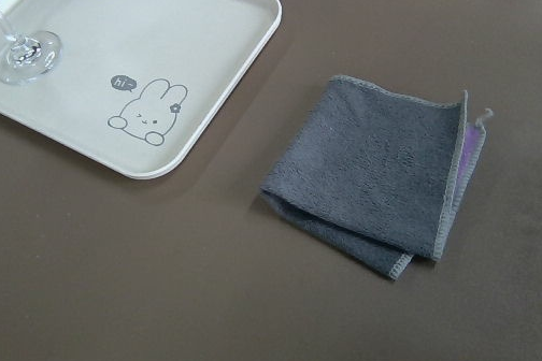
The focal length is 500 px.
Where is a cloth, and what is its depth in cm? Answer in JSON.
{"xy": [372, 176], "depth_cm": 35.0}
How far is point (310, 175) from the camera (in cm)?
35.4
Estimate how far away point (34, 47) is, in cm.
49.0
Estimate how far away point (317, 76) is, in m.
0.42
